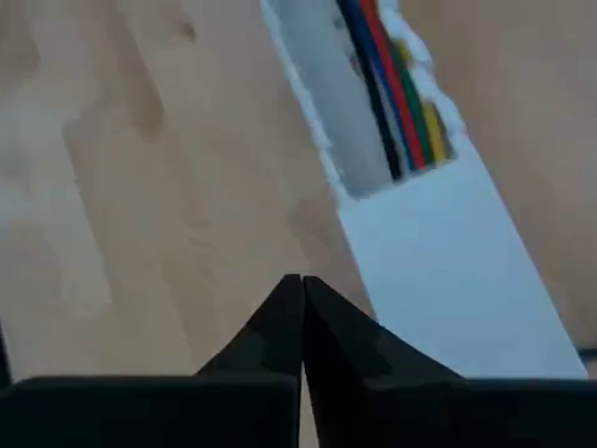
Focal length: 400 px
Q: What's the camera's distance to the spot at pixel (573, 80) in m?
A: 0.177 meters
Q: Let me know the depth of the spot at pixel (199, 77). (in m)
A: 0.251 meters
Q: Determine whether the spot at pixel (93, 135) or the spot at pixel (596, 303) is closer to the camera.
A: the spot at pixel (596, 303)
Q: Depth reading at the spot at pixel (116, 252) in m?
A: 0.261 meters
